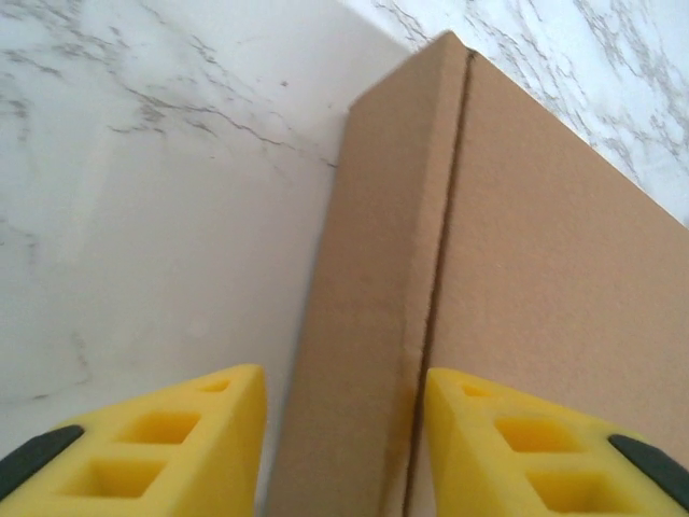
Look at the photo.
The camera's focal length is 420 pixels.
Length of the straight line joining the point at (535, 210) and the point at (605, 198)? Answer in a sentence. Answer: Taking depth into account, the point at (535, 210) and the point at (605, 198) are 0.043 metres apart.
how far away is the point at (633, 214) from the camera in this shot
Answer in a sentence. Answer: Measured from the camera, the point at (633, 214) is 0.161 metres away.
Which one's further back, the point at (605, 198) or the point at (390, 186)? Answer in a sentence. Answer: Of the point at (605, 198) and the point at (390, 186), the more distant from the viewpoint is the point at (605, 198).
What's the 3D distance the point at (633, 214) to the point at (185, 31)? Answer in a sentence. Answer: The real-world distance between the point at (633, 214) and the point at (185, 31) is approximately 0.171 metres.
Please tell me the depth of the point at (185, 31) as seen from the camera. Answer in a sentence. Answer: From where the picture was taken, the point at (185, 31) is about 0.124 metres away.
Looking at this photo, what's the depth of the point at (550, 175)? Answer in a sentence. Answer: The image puts the point at (550, 175) at a depth of 0.133 metres.
